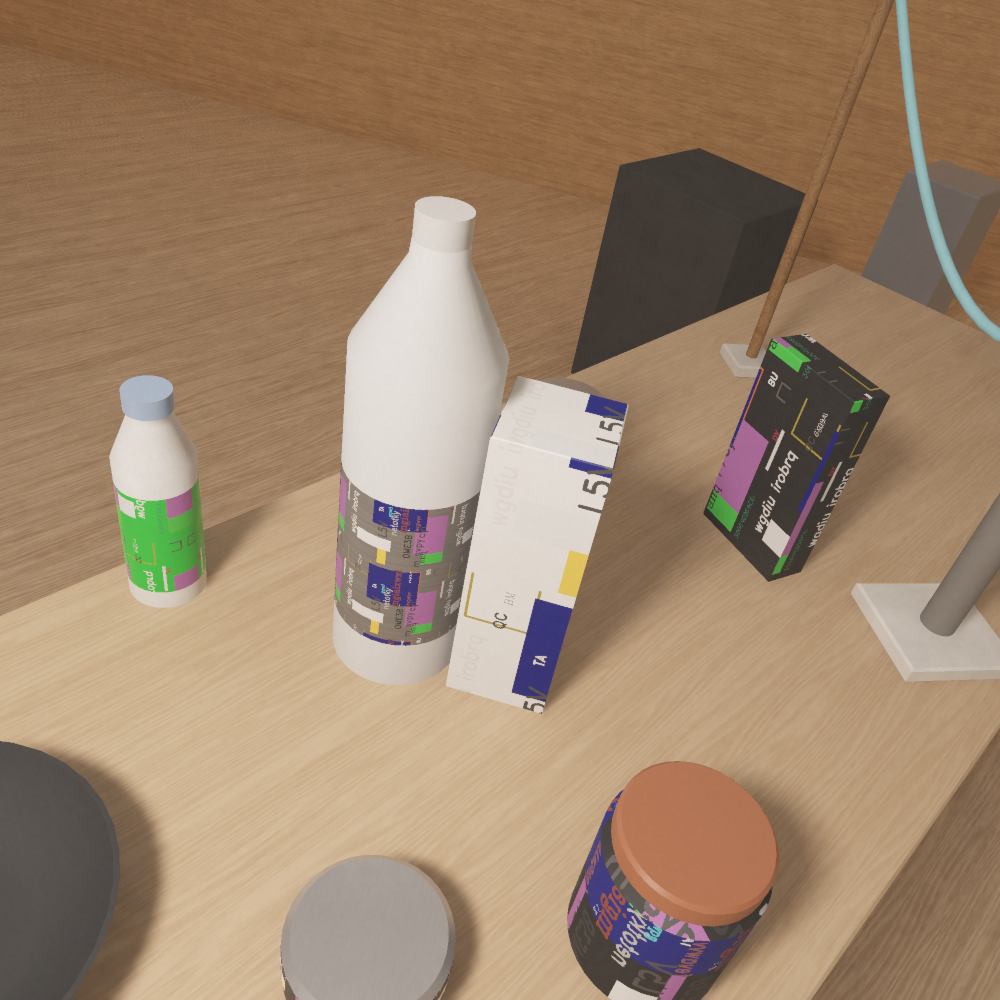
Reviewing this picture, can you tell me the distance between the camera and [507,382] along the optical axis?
2274mm

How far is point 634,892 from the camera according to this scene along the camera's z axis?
411 millimetres

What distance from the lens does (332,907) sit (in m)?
0.442

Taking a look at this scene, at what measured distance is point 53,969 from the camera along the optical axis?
42.0cm

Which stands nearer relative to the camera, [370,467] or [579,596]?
[370,467]

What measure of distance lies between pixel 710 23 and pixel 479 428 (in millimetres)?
2953

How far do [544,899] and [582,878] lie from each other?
4.8 cm

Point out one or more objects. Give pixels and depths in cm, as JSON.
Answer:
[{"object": "jar", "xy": [671, 884], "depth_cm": 39.9}]

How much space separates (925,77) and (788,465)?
9.002ft

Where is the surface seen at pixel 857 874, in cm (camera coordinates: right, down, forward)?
(21.7, 22.7, 54.0)

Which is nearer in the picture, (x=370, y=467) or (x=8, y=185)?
(x=370, y=467)

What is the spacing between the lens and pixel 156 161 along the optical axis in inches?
118.99

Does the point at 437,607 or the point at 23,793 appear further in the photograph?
the point at 437,607

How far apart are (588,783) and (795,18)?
298.1 centimetres

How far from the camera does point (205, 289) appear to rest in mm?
2404

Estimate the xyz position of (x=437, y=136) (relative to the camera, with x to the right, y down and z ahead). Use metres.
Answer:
(-0.238, -1.386, 3.401)

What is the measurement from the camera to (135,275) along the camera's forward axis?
2405 millimetres

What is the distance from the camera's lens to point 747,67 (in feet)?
9.698
